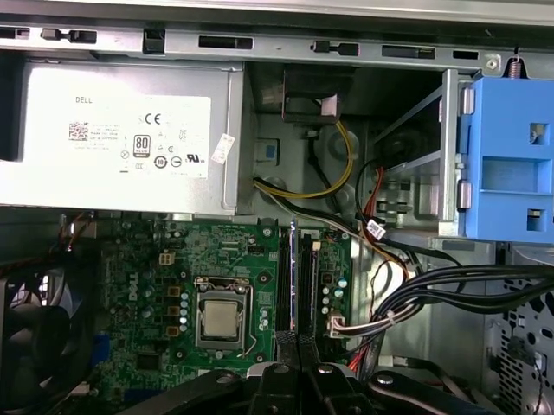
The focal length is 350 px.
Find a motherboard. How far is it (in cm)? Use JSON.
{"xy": [189, 287], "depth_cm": 31.8}
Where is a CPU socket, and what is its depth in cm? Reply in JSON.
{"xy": [222, 319], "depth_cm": 31.3}
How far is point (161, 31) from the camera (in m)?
0.172
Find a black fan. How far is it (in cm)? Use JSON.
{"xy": [47, 298], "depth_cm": 22.4}
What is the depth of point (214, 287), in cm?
31.6
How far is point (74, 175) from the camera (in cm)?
18.0
